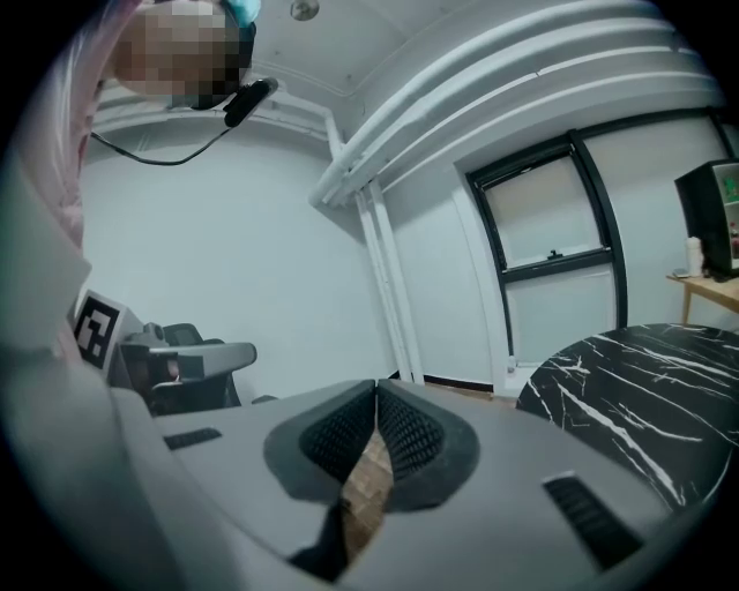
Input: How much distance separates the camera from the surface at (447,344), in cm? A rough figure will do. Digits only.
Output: 136
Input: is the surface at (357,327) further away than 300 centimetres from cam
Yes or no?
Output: No
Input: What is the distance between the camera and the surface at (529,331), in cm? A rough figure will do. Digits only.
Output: 110
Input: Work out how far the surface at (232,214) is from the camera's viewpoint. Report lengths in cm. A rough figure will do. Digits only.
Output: 101
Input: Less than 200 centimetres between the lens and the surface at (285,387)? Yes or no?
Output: Yes
